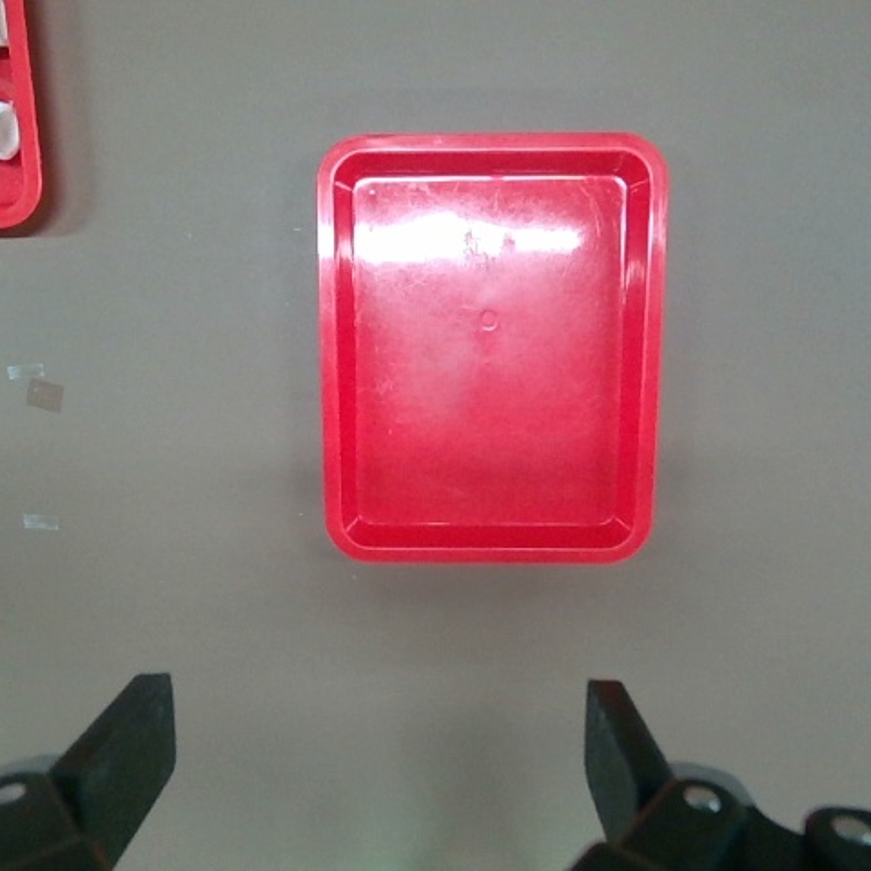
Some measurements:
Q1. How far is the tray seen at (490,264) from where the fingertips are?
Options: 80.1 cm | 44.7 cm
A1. 44.7 cm

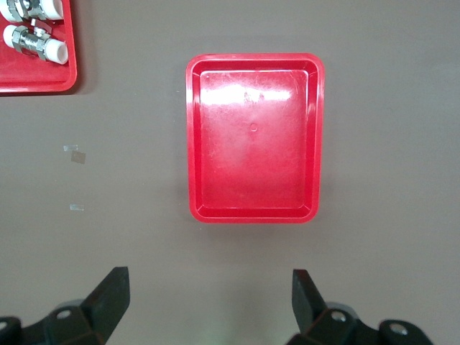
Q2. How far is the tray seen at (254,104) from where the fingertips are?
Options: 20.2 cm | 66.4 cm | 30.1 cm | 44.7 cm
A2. 44.7 cm

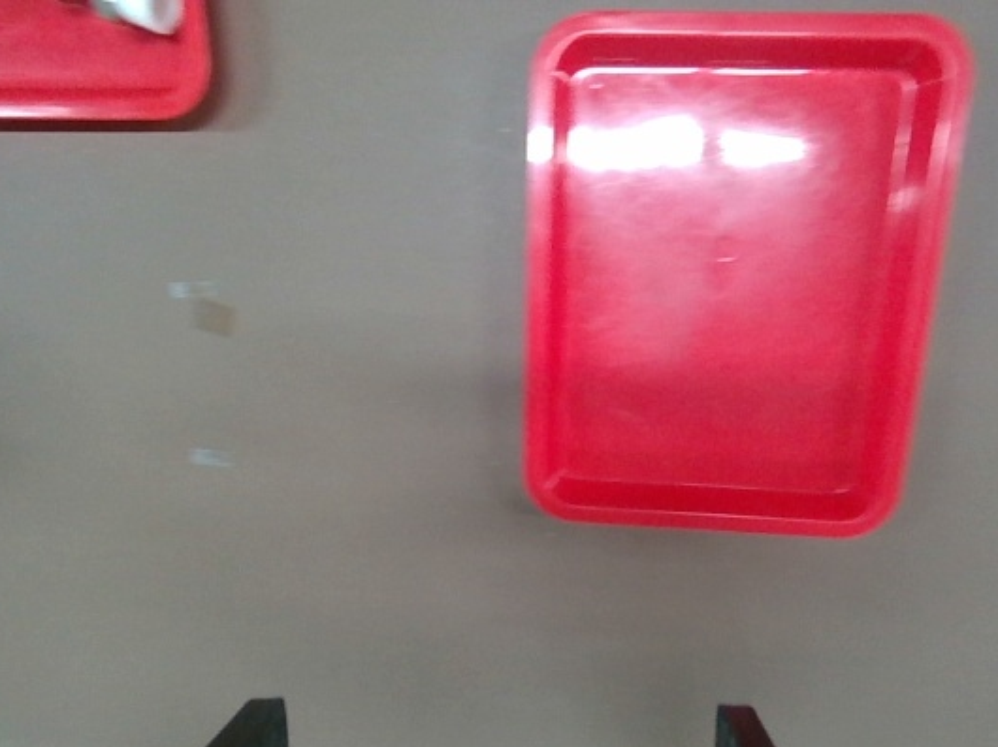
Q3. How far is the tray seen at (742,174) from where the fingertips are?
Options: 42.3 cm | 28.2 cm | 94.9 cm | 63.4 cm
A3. 42.3 cm

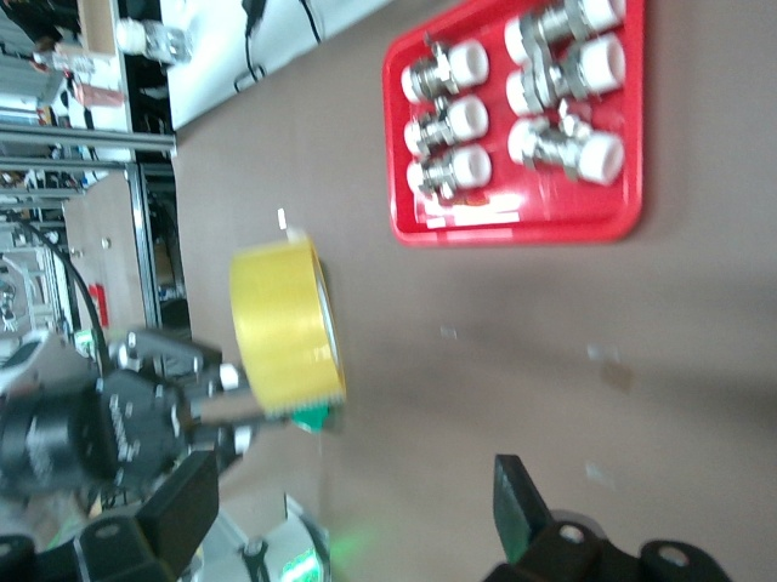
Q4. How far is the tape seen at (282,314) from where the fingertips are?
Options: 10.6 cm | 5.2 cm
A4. 10.6 cm

